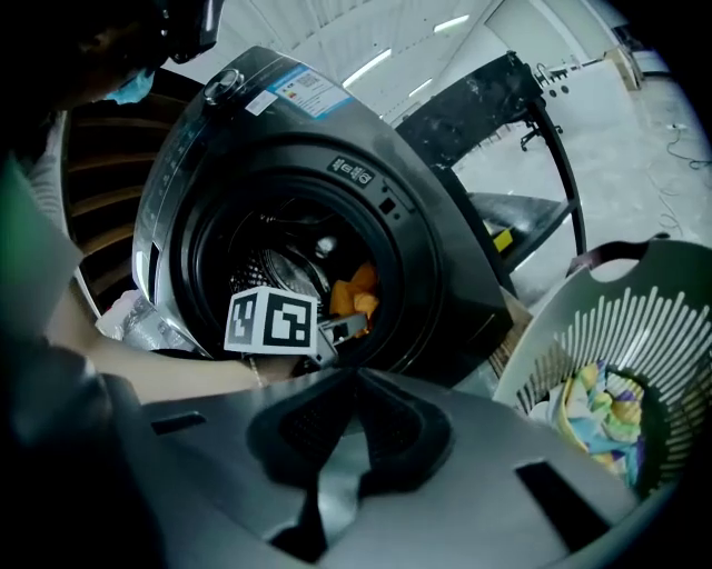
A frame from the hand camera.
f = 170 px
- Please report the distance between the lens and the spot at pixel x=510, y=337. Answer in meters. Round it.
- 0.35 m
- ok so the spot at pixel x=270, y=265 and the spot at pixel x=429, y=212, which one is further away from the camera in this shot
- the spot at pixel x=270, y=265
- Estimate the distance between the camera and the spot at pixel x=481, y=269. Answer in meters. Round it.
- 0.26 m
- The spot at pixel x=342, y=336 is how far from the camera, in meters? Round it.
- 0.23 m
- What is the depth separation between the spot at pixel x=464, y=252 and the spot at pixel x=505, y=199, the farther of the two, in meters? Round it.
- 0.35 m
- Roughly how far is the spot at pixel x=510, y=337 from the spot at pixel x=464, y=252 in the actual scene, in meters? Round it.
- 0.31 m
